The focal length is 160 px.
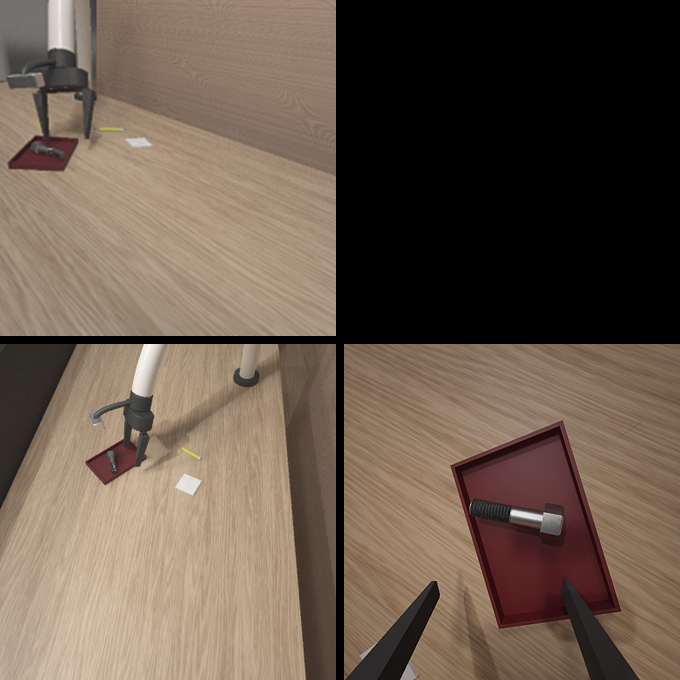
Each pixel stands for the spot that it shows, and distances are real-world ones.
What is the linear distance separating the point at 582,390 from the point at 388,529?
9.17 inches

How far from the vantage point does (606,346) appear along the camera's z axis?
0.123 meters

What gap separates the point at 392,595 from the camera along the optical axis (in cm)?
17.7

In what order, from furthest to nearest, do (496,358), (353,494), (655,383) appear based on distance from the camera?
(353,494)
(496,358)
(655,383)

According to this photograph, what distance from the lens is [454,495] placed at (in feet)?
0.512

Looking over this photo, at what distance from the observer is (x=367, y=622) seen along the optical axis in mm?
187

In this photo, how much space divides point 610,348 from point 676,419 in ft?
0.245

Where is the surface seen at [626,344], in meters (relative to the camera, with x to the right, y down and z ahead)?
(0.089, -0.129, 0.121)

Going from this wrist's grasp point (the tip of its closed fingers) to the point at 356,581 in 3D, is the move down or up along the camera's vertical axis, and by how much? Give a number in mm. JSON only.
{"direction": "down", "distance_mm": 23}

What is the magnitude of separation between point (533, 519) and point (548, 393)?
10.9 cm

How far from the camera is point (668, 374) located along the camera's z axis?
11.6 centimetres

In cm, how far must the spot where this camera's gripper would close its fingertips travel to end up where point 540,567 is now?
3.9

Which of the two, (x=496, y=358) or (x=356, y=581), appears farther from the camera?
(x=356, y=581)

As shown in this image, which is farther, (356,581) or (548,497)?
(356,581)

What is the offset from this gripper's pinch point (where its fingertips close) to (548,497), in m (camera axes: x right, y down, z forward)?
(0.041, -0.072, 0.011)

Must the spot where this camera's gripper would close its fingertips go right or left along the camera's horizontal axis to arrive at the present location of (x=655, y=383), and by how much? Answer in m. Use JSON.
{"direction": "right", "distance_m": 0.118}

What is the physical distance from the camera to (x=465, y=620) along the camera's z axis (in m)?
0.160

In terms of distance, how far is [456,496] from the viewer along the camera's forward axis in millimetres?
156

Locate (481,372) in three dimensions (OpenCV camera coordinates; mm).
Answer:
(-29, -129, 144)

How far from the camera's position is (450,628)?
0.164 metres

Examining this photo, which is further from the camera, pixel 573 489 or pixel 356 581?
pixel 356 581

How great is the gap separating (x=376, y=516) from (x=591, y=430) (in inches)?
9.26

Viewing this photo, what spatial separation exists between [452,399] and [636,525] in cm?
19.9

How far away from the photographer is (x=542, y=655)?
146 mm

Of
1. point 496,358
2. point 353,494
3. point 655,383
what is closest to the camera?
point 655,383

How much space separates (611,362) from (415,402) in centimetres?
18.0

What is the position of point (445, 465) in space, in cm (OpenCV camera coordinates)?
(-6.7, -4.6, 15.6)
